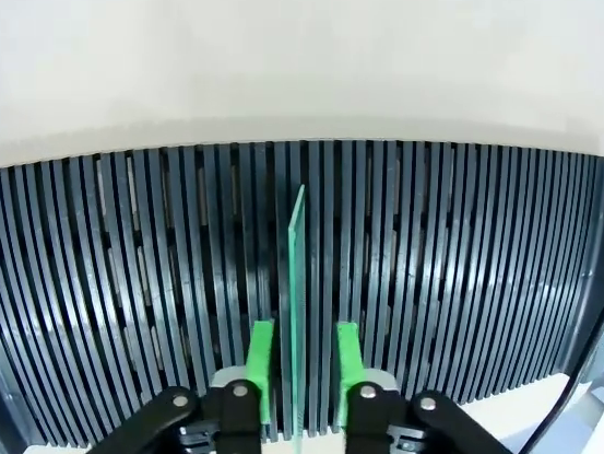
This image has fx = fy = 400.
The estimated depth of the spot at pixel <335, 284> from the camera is 20.3 centimetres.
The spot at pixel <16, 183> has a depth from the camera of 15.1 centimetres.
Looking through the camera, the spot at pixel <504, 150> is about 19.7 centimetres away.
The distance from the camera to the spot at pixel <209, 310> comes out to 19.2 centimetres.
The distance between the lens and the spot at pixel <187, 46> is 17.3 centimetres.
